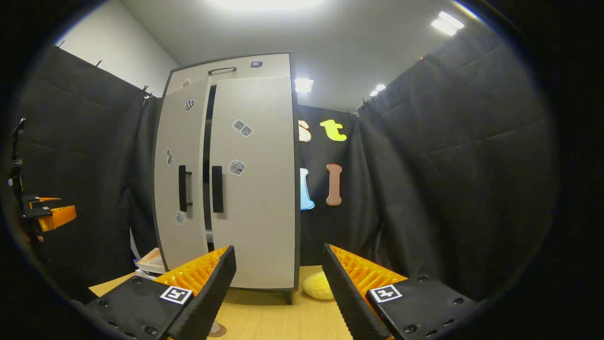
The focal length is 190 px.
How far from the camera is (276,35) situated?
5.374ft

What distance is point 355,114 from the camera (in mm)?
1632

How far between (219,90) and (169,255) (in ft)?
2.26

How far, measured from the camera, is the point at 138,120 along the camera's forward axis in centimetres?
95.6

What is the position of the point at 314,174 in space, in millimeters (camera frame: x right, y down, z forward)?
(83, 32, 1186)

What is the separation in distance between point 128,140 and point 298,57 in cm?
219.4

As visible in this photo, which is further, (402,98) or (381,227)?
(381,227)

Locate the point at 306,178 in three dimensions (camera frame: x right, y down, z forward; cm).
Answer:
(3.0, 5.9, 114.1)

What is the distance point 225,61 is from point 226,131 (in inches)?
14.81

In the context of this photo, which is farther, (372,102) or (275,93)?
(372,102)

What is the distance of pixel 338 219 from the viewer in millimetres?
1191

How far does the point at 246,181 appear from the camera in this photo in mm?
485

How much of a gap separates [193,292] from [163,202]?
23.26 inches

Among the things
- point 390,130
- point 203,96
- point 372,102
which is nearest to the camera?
point 203,96

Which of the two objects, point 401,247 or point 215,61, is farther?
point 401,247

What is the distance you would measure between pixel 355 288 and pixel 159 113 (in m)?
0.80

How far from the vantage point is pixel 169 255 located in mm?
461

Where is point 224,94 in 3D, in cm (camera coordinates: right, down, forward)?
(-23.4, -26.9, 48.5)

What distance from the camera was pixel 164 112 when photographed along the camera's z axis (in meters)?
0.51

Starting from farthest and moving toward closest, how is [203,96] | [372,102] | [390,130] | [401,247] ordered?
[372,102]
[390,130]
[401,247]
[203,96]

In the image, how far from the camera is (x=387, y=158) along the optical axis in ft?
3.87

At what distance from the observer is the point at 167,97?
0.52 m

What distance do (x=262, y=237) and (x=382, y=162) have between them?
1.05 metres
